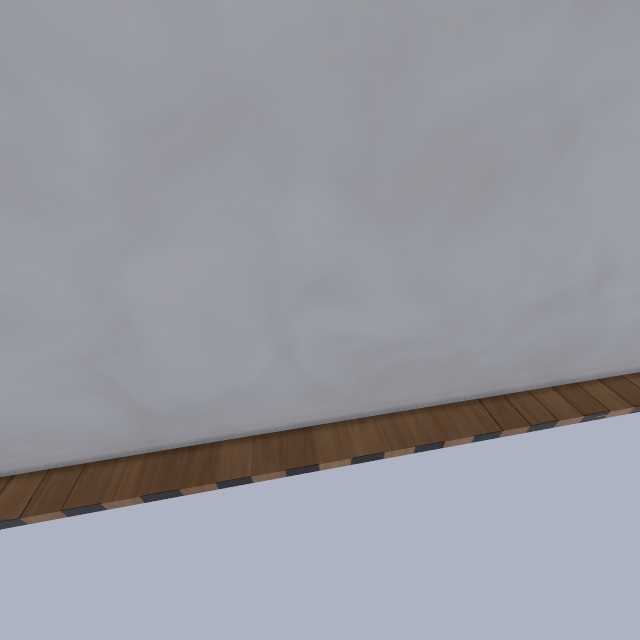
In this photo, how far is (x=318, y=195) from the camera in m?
0.667

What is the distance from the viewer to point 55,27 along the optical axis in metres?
0.453

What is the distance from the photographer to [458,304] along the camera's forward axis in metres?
0.938

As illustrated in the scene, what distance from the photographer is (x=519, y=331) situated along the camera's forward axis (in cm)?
106.7

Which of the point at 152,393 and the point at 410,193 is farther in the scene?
the point at 152,393

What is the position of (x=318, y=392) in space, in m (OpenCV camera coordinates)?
(-0.006, 0.285, 1.077)

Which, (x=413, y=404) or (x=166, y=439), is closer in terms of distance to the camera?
(x=166, y=439)

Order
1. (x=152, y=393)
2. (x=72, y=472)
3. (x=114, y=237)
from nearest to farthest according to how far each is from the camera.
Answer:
(x=114, y=237) → (x=152, y=393) → (x=72, y=472)

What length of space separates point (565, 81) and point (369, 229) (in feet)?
1.720

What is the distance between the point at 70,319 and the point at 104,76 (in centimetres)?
57.9

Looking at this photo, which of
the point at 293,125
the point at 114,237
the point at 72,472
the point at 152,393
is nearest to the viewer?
the point at 293,125

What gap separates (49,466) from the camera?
3.496 ft

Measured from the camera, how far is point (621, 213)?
32.97 inches

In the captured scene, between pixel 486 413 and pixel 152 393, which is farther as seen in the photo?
pixel 486 413

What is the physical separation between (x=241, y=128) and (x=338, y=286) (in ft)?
1.463

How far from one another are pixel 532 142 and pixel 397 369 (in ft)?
2.558

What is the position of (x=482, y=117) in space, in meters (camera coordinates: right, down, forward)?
(0.373, -0.464, 0.629)

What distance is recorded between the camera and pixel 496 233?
2.645 ft

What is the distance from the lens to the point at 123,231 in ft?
2.106

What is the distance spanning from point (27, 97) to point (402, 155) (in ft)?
2.417

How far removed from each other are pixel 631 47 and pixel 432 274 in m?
0.616

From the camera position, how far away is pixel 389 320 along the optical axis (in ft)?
3.044

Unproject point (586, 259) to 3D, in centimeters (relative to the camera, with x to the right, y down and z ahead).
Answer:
(89.1, -20.2, 91.7)
